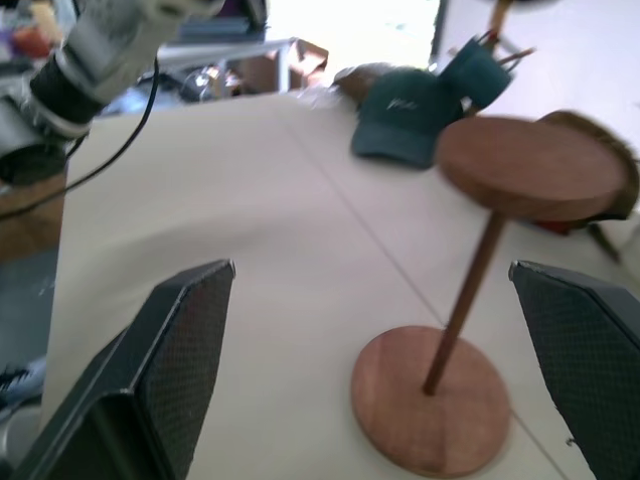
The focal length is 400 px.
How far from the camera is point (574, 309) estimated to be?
7.8 centimetres

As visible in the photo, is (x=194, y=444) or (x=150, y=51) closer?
(x=194, y=444)

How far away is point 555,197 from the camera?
17.6 cm

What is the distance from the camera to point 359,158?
67.9 cm

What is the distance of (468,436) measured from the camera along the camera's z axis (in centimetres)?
32.8

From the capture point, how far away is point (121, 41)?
0.982ft

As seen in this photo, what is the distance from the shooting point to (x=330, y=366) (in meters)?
0.381

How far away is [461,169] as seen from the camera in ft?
0.632

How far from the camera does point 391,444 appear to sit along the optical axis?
0.322 m

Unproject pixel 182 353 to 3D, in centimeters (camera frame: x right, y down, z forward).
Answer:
(-2.4, 2.0, 6.9)

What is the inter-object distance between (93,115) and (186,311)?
0.356 metres

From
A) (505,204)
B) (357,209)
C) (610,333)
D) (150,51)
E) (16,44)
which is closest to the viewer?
(610,333)

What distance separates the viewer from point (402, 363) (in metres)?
0.378

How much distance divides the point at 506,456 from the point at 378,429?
0.348 feet

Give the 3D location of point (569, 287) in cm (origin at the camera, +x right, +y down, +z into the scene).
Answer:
(5.0, 1.0, 8.0)

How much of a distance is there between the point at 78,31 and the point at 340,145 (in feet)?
1.523

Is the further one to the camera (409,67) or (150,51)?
(409,67)

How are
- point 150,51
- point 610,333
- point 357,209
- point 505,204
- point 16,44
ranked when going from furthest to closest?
1. point 16,44
2. point 357,209
3. point 150,51
4. point 505,204
5. point 610,333

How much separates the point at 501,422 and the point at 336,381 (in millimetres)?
145

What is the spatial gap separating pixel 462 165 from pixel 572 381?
134 mm

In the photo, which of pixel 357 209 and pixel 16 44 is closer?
pixel 357 209

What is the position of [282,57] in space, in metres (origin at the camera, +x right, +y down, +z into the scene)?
(-0.134, -0.647, 1.400)

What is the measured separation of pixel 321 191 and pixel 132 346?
547 mm
